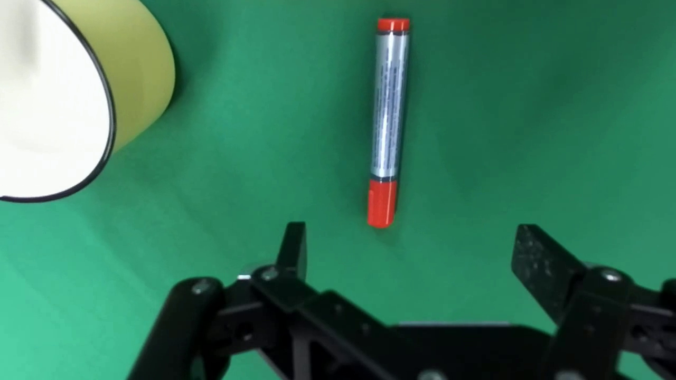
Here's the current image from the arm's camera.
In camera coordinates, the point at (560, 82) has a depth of twenty-four centimetres.
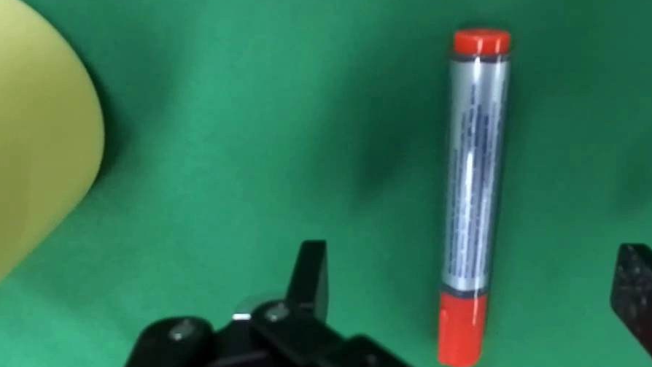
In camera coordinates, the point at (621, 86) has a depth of eighteen centimetres.
